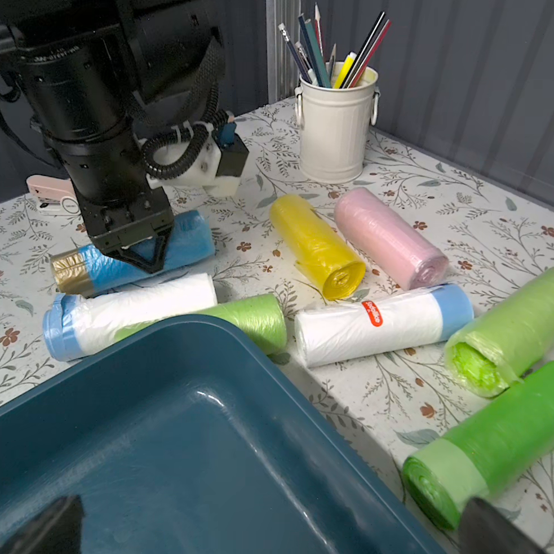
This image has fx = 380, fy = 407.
the white roll at (341,332) ahead of fingertips along the gripper's axis (centimeters): 20.2
the white roll at (341,332) left or right of hand: right
